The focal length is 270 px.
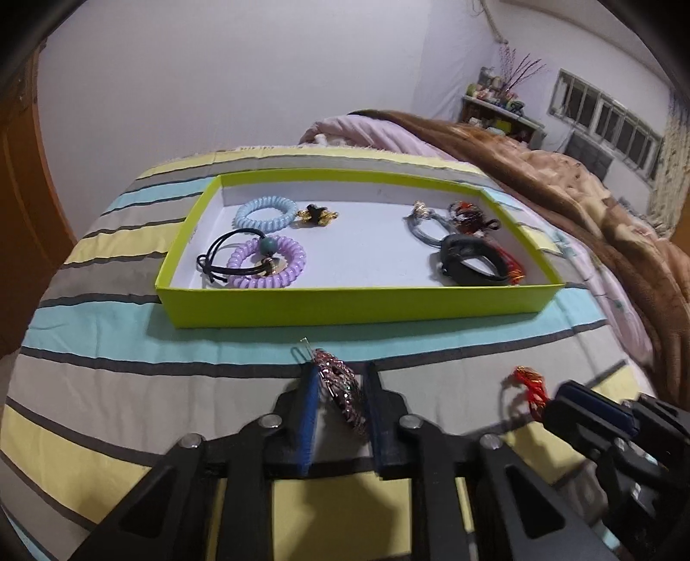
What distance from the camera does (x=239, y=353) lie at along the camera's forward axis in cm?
13.3

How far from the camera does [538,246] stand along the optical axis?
0.789ft

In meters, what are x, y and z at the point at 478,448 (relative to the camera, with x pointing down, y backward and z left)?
(0.044, -0.064, -0.041)

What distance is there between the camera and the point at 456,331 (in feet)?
0.517

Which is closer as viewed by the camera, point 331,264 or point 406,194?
point 331,264

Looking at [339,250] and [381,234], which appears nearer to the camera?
[339,250]

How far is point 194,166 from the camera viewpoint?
302 mm

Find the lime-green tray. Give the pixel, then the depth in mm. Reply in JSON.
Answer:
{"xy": [345, 308], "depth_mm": 137}

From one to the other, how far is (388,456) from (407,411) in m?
0.022

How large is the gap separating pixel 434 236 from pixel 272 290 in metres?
0.163

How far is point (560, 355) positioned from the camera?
0.498 ft

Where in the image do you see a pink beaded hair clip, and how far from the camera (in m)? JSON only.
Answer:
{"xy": [338, 388], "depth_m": 0.122}

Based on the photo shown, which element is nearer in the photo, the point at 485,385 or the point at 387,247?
the point at 485,385

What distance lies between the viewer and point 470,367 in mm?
142

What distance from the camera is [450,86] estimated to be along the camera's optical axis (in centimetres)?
147.2

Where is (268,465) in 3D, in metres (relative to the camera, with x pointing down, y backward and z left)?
(0.046, -0.062, 0.020)

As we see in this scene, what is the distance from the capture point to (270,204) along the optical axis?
0.741 feet

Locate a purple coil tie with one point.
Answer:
(291, 274)

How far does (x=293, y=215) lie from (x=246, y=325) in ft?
0.361

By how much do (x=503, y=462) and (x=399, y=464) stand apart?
1.19 inches

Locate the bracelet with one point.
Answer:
[528, 381]

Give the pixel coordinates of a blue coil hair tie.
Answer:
(265, 212)
